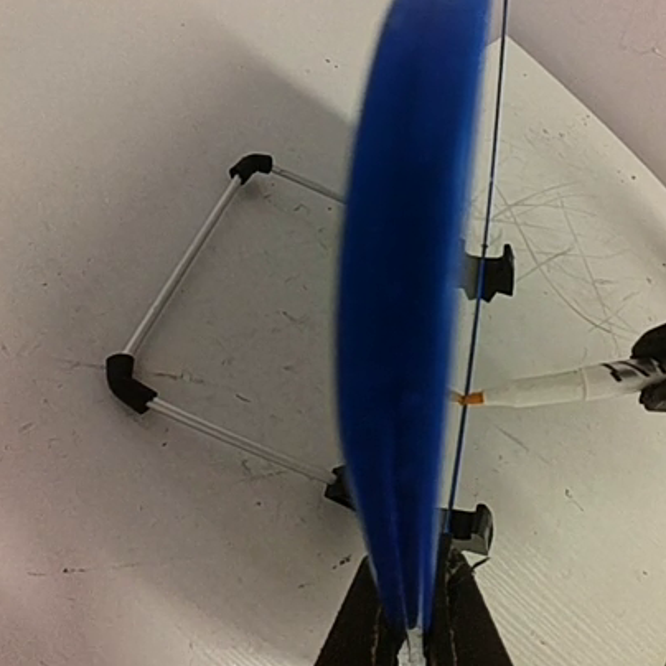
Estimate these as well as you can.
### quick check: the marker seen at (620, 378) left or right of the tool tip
right

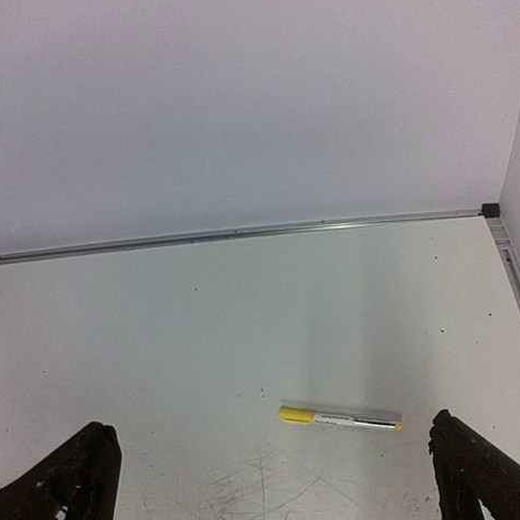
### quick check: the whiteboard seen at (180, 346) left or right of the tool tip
left

